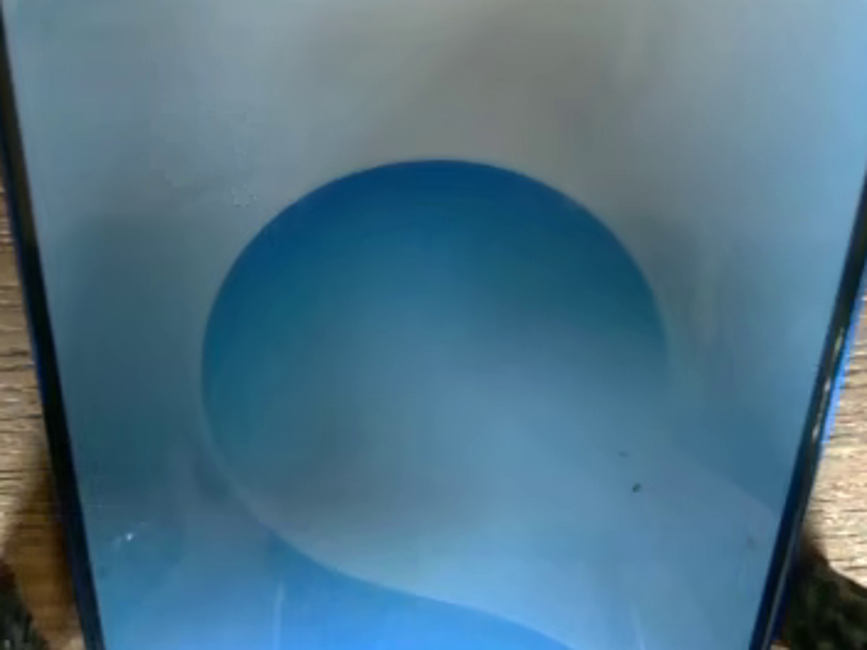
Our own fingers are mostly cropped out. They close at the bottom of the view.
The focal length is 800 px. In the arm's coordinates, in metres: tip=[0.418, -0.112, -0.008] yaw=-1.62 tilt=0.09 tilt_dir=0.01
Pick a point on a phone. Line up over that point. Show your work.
Phone: pixel (451, 141)
Spot straight below the gripper: (409, 618)
Error right in the image: about 0.003 m
Error up in the image: about 0.056 m
Image right, in the arm's axes = (cos(yaw), sin(yaw)) = (cos(-1.62), sin(-1.62)) = (-0.049, -0.999)
Image up, in the arm's axes = (-sin(yaw), cos(yaw)) = (0.999, -0.049)
Move = error right * image right + error up * image up = 0.003 * (-0.049, -0.999) + 0.056 * (0.999, -0.049) = (0.056, -0.006) m
Target = tip + move = (0.418, -0.112) + (0.056, -0.006) = (0.474, -0.118) m
Distance to move = sqrt(0.056^2 + (-0.006)^2) = 0.056 m
Already lined up (within 0.02 m)? 0.056 >= 0.02, so no
